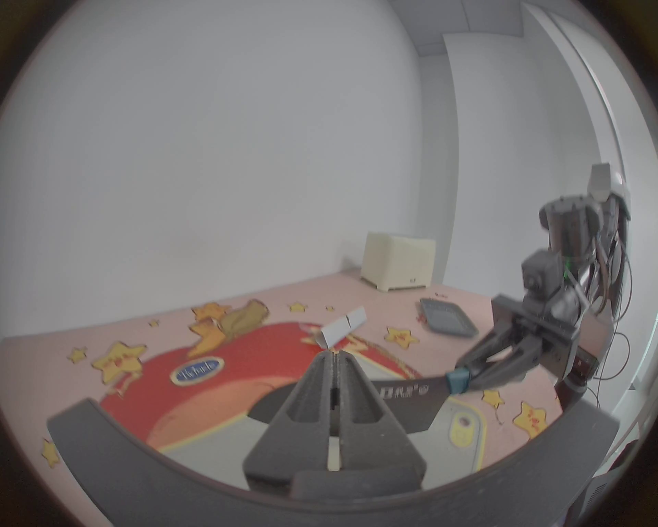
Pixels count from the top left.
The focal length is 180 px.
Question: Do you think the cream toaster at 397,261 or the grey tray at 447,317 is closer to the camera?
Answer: The closer one is the grey tray.

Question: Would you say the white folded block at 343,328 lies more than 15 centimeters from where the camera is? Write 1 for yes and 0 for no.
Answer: 1

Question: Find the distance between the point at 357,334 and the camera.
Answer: Maybe 28.6 centimeters.

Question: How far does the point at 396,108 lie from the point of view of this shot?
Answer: 76.6 centimeters.

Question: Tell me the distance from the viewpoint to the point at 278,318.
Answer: I'd estimate 30.7 centimeters.

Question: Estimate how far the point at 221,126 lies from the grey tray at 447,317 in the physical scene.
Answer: I get 62.1 centimeters.

